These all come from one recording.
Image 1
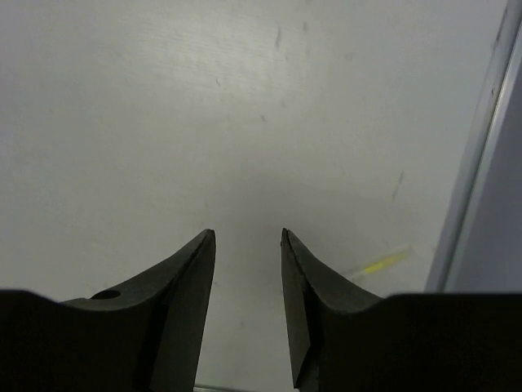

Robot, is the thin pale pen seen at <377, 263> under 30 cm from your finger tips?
yes
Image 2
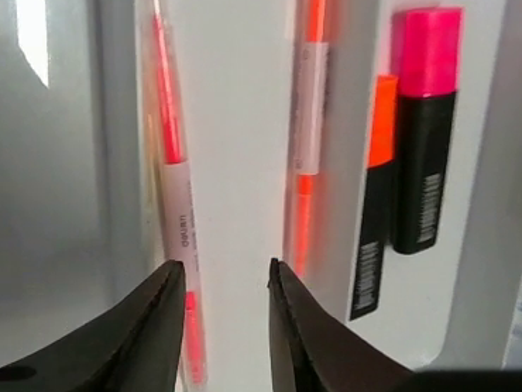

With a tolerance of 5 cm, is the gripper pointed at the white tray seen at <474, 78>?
no
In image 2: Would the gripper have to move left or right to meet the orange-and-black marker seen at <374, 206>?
right
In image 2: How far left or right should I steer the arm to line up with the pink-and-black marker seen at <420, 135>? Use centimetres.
7.6 cm to the right
